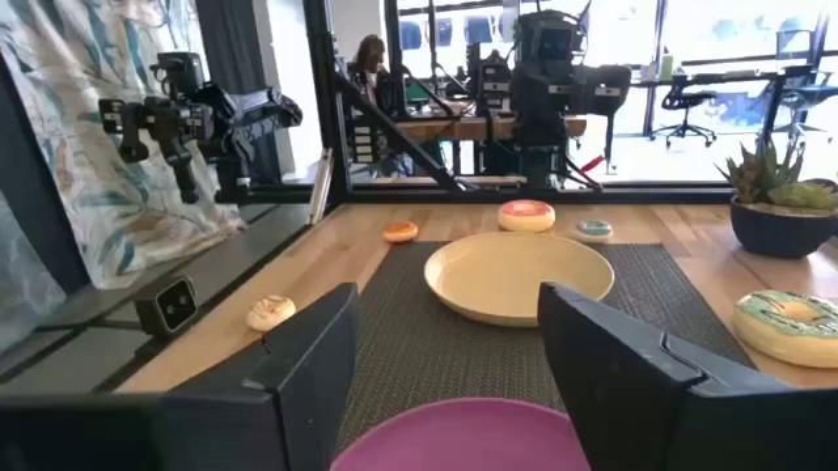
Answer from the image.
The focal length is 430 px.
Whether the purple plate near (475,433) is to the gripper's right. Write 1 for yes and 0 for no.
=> 1
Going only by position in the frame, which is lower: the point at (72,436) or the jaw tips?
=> In the frame, the point at (72,436) appears lower than the jaw tips.
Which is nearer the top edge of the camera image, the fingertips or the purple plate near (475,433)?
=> The fingertips are nearer the top of the camera image than the purple plate near (475,433).
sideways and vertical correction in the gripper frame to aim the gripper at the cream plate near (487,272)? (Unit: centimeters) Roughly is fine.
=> It's 7 centimeters right and 16 centimeters down.
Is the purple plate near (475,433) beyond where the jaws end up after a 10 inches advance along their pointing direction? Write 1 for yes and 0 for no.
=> 0
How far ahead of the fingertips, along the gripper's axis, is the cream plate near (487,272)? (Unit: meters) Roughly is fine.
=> It's 0.35 meters.
